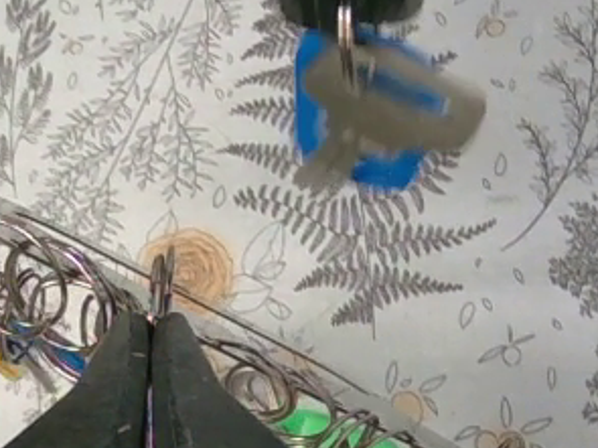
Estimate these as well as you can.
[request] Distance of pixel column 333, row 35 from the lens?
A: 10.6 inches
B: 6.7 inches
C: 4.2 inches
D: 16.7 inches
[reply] C
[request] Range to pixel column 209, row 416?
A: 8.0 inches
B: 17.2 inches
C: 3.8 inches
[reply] C
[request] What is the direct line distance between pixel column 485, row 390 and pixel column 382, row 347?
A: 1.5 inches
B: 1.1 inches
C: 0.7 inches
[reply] A
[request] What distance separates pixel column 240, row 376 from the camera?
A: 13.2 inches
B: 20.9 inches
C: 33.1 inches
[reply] A
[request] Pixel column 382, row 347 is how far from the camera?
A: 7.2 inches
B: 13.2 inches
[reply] B
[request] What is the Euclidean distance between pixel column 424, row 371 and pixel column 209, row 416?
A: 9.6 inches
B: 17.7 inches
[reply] A
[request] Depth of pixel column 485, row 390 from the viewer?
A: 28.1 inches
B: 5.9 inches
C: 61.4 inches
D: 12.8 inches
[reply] D
